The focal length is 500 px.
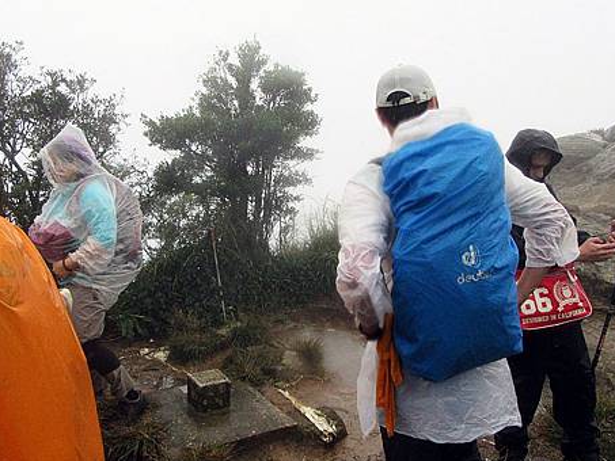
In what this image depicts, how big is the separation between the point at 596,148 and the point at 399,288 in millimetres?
9529

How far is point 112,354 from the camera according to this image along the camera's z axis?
3312 millimetres

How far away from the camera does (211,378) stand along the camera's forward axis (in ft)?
12.0

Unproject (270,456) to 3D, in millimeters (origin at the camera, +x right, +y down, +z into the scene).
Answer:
(-235, 1440, 3215)

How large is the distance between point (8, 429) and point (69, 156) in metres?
1.99

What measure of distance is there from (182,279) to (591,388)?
4.40 metres

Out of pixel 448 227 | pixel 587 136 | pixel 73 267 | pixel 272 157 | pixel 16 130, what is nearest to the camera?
pixel 448 227

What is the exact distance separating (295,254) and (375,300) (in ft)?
16.9

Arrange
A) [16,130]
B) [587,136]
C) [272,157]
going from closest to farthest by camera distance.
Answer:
1. [16,130]
2. [272,157]
3. [587,136]

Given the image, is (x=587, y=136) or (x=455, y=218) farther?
(x=587, y=136)

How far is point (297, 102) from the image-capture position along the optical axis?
6.90 meters

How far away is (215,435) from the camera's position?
322 centimetres

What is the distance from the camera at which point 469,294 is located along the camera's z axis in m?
1.42

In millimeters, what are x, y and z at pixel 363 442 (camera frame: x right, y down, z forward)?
(372, 1427, 3401)

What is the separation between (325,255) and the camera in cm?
650

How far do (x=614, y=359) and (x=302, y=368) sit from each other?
99.9 inches

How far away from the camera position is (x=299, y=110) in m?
6.83

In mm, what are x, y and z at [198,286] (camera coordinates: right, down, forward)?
(-1283, 663, 5922)

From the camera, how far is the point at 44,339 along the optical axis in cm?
175

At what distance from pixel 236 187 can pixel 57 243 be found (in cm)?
346

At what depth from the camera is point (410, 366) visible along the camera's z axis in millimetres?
1528

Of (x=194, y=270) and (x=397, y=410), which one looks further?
(x=194, y=270)

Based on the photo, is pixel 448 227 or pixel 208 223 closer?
pixel 448 227
